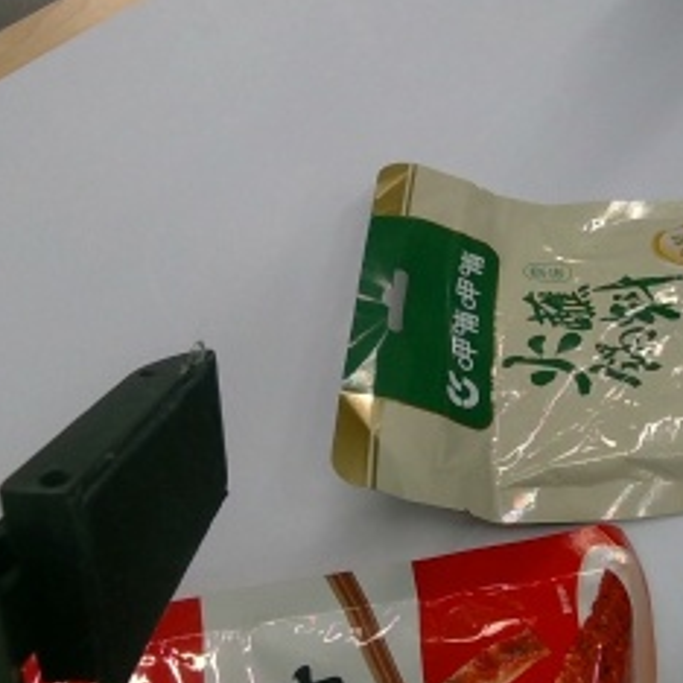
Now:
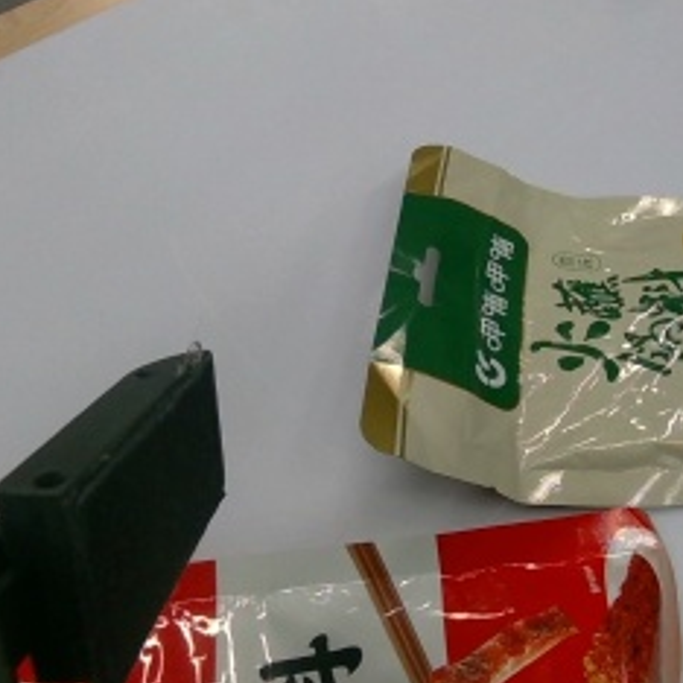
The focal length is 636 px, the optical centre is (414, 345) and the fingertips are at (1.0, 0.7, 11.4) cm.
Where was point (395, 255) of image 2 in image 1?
[363, 280]
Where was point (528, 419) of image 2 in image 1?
[502, 437]
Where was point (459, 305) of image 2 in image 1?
[429, 327]
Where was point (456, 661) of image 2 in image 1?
out of view
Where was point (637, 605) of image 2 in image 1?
[608, 623]
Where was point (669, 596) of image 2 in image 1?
[642, 612]
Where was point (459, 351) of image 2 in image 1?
[430, 374]
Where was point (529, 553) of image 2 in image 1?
[503, 575]
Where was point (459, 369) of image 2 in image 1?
[430, 392]
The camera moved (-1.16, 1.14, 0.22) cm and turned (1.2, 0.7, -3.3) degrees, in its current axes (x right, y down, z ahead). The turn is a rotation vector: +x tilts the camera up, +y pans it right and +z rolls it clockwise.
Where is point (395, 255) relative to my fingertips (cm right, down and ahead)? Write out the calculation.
Same point in image 1: (363, 280)
Lens distortion: small
Corrected for the turn = (363, 280) rotated by (-1.2, -0.7, 3.3) degrees = (359, 290)
Parallax in x = 359 - 395 = -36 px
Pixels from centre = 359 - 414 = -55 px
Depth = (focal length * move right - pixels from centre * move ahead) / parallax = (636 * (-1.16) - (-55) * 0.22) / (-36) = (-737.76 - (-12.1)) / (-36) = -725.66 / (-36) = 20.2 cm
Right of the camera = (x - centre x) * depth / focal length = (395 - 414) * 20.2 / 636 = -0.6 cm
Down from the camera = (y - centre y) * depth / focal length = (255 - 345) * 20.2 / 636 = -2.9 cm
From the fingertips = (right, down, depth) - fingertips = (-0.6, -2.9, 20.2) - (1.0, 0.7, 11.4) = (-1.6, -3.6, 8.8) cm
Between the fingers? no
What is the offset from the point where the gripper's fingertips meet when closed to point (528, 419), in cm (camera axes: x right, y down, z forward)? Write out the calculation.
Same point in image 1: (502, 437)
Lens distortion: small
Corrected for the turn = (502, 437) rotated by (-1.2, -0.7, 3.3) degrees = (489, 455)
Parallax in x = 489 - 528 = -39 px
Pixels from centre = 489 - 414 = 75 px
Depth = (focal length * move right - pixels from centre * move ahead) / parallax = (636 * (-1.16) - 75 * 0.22) / (-39) = (-737.76 - 16.5) / (-39) = -754.26 / (-39) = 19.3 cm
Right of the camera = (x - centre x) * depth / focal length = (528 - 414) * 19.3 / 636 = 3.5 cm
Down from the camera = (y - centre y) * depth / focal length = (419 - 345) * 19.3 / 636 = 2.2 cm
From the fingertips = (right, down, depth) - fingertips = (3.5, 2.2, 19.3) - (1.0, 0.7, 11.4) = (2.5, 1.5, 7.9) cm
Between the fingers? no
